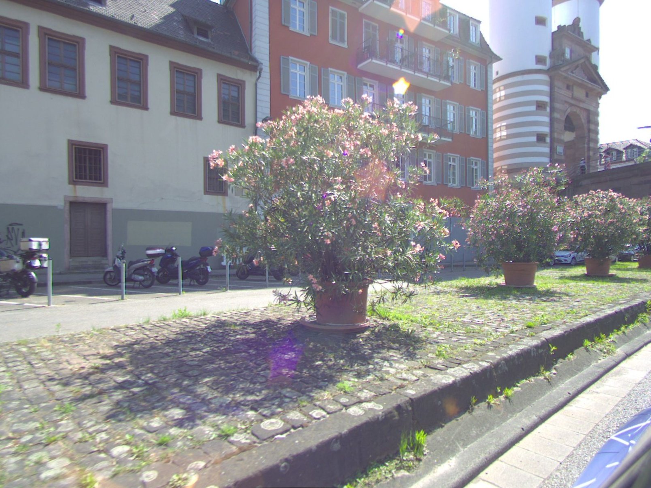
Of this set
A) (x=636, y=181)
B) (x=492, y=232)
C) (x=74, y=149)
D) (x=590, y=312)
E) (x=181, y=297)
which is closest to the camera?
(x=590, y=312)

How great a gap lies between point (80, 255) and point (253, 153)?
1445 centimetres

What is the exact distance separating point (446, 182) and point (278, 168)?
2697 centimetres

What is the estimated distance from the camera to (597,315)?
619 cm

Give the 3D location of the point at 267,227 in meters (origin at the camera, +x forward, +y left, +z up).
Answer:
(5.41, 0.78, 0.22)

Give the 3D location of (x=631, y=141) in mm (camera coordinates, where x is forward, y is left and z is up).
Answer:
(80222, -57652, 18709)

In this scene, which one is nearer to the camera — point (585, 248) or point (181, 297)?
point (181, 297)

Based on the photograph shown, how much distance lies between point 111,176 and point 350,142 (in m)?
14.9

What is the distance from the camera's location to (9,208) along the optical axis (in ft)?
44.9

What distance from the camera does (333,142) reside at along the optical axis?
14.0 ft

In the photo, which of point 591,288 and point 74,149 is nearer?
point 591,288

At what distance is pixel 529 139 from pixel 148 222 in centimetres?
3019

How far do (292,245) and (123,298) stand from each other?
849cm

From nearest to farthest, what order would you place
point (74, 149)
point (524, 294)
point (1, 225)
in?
point (524, 294) → point (1, 225) → point (74, 149)

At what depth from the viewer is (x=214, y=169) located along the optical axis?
4320 millimetres

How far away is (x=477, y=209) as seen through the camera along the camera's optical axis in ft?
33.5

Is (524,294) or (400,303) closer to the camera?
(400,303)

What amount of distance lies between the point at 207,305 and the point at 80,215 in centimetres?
922

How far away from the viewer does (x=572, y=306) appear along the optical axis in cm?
706

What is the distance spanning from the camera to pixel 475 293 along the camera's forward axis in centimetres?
872

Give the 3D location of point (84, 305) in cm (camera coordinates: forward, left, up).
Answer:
(929, 574, -142)

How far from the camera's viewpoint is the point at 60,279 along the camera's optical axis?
534 inches

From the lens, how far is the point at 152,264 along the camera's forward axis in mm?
12346
